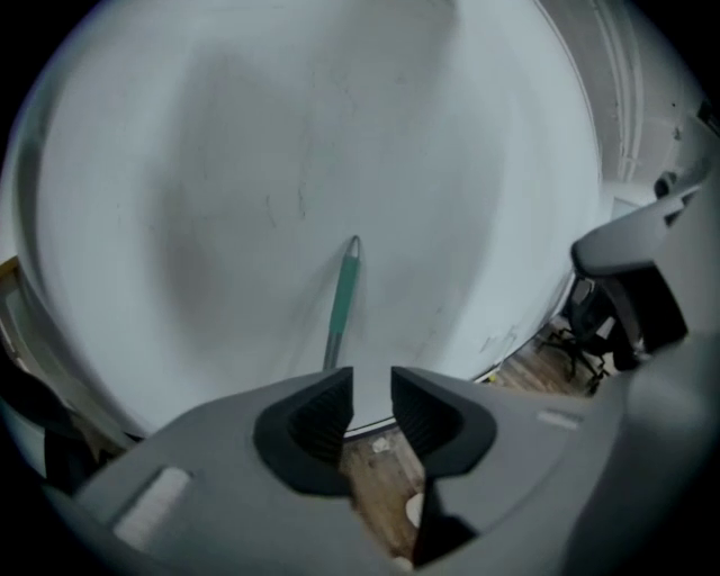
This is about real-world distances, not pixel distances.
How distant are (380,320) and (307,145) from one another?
0.257 m

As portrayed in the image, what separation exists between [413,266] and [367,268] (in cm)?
7.6

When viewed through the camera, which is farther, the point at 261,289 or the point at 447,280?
the point at 447,280

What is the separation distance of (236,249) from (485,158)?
0.393 m

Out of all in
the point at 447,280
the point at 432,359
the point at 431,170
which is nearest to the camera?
the point at 431,170

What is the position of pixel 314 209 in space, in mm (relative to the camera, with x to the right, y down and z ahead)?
(-55, -85, 173)

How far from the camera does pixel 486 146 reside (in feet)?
0.659

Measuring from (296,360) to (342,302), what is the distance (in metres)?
0.144

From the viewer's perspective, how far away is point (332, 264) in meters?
0.207

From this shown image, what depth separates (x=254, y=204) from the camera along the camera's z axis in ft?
0.485

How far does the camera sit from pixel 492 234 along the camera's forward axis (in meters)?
0.290

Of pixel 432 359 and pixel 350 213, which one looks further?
pixel 432 359

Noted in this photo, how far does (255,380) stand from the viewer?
241 mm

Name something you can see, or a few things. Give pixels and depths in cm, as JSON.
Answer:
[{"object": "broom", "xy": [342, 296], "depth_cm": 19.4}]

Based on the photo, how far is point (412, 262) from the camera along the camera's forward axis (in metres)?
0.249

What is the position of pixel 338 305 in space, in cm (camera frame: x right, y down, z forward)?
(-3.1, 2.2, 19.6)

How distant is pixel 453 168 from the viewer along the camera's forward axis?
0.202 metres

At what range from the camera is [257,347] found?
0.711 feet
